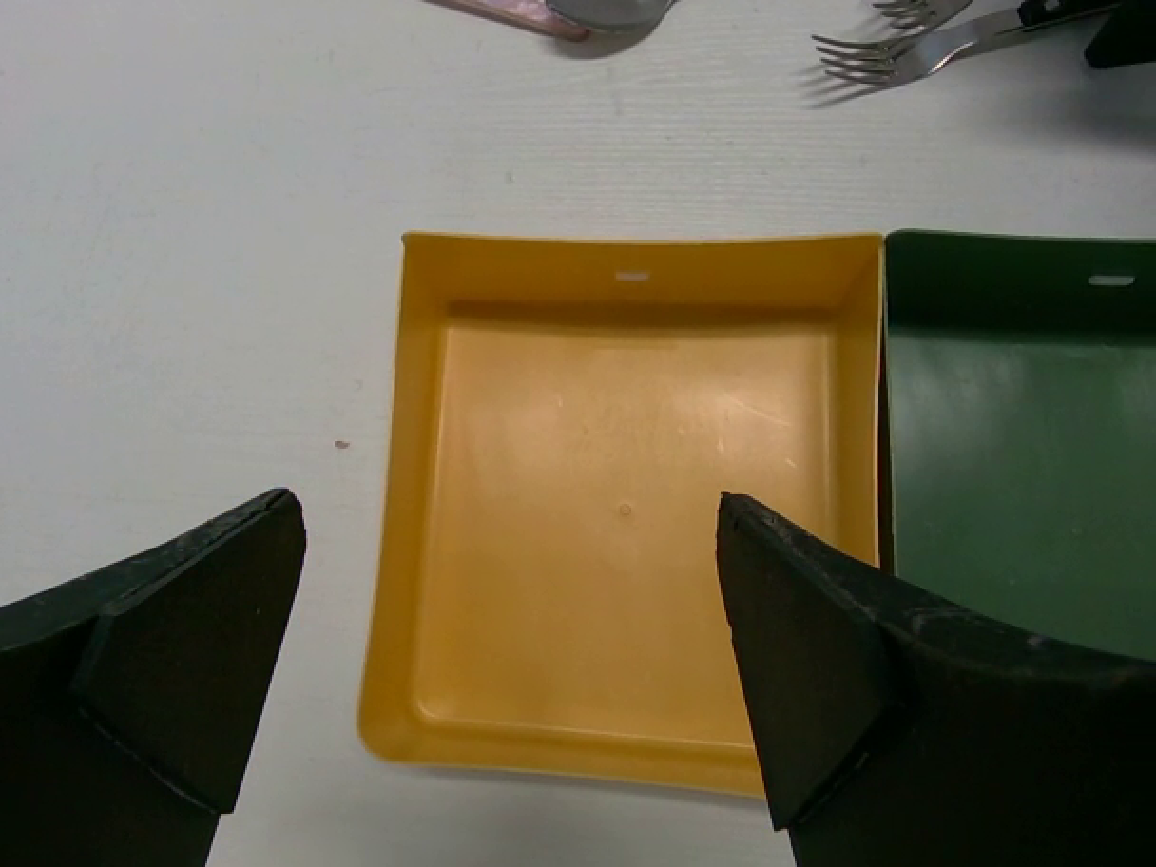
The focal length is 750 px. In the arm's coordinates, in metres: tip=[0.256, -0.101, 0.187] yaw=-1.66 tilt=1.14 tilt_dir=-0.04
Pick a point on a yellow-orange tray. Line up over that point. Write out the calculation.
Yellow-orange tray: pixel (588, 388)
Spot straight below the gripper: (563, 566)
Offset right in the image ≈ 0.011 m
Offset up in the image ≈ 0.078 m
Image right, in the arm's axes = (cos(yaw), sin(yaw)) = (cos(-1.66), sin(-1.66)) = (-0.089, -0.996)
Image up, in the arm's axes = (-sin(yaw), cos(yaw)) = (0.996, -0.089)
Move = offset right × image right + offset up × image up = 0.011 × (-0.089, -0.996) + 0.078 × (0.996, -0.089) = (0.077, -0.018) m
New position = tip + move = (0.256, -0.101) + (0.077, -0.018) = (0.333, -0.119) m
Length of the move = √(0.077² + (-0.018)²) = 0.079 m
Already lined up (within 0.02 m)? 0.079 ≥ 0.02, so no
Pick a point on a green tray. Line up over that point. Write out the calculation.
Green tray: pixel (1018, 337)
Spot straight below the gripper: (563, 566)
Offset right in the image ≈ 0.196 m
Offset up in the image ≈ 0.096 m
Image right, in the arm's axes = (cos(yaw), sin(yaw)) = (cos(-1.66), sin(-1.66)) = (-0.089, -0.996)
Image up, in the arm's axes = (-sin(yaw), cos(yaw)) = (0.996, -0.089)
Move = offset right × image right + offset up × image up = 0.196 × (-0.089, -0.996) + 0.096 × (0.996, -0.089) = (0.078, -0.204) m
New position = tip + move = (0.256, -0.101) + (0.078, -0.204) = (0.334, -0.305) m
Length of the move = √(0.078² + (-0.204)²) = 0.218 m
Already lined up (within 0.02 m)? 0.218 ≥ 0.02, so no
